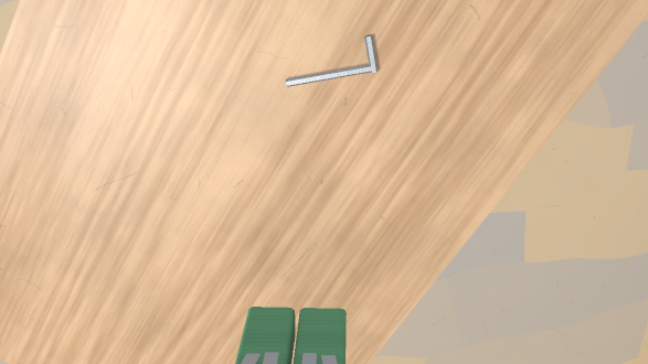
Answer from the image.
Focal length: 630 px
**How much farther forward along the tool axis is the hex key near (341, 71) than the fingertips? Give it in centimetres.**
Approximately 25.1 centimetres.

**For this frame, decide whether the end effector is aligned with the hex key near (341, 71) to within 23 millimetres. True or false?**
True.

